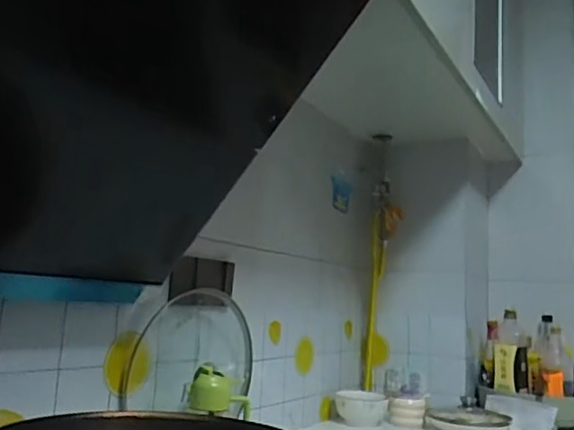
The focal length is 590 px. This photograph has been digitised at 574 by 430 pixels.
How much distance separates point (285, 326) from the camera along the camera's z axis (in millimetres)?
1361

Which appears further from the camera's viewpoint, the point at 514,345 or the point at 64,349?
the point at 514,345

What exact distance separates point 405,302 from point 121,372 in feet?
3.016

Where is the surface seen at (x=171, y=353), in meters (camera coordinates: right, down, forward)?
(-0.192, 0.231, 0.984)

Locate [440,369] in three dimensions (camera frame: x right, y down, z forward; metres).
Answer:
(0.421, 0.424, 1.627)

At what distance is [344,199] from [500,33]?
2.041 ft

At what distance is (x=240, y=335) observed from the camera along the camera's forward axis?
1.182 m

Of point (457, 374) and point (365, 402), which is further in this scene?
point (457, 374)

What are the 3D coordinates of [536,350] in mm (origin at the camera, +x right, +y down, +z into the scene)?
(709, 384, 1682)

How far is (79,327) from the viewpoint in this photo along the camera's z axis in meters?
0.818

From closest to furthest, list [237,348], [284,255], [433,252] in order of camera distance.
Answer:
[237,348]
[284,255]
[433,252]

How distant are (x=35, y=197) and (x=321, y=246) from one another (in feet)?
2.431

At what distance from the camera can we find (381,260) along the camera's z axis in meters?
1.637

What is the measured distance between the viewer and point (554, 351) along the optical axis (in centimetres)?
152.7

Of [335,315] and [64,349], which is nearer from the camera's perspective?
[64,349]

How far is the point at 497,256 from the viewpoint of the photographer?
1.804 m

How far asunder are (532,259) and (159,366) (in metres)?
1.295

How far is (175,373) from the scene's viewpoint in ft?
3.294

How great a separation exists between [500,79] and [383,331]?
0.790m

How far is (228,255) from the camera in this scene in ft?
3.816

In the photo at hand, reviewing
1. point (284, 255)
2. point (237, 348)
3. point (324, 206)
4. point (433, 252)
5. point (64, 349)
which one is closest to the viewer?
point (64, 349)

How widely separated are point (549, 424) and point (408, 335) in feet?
1.304

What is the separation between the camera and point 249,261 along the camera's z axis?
122.5cm
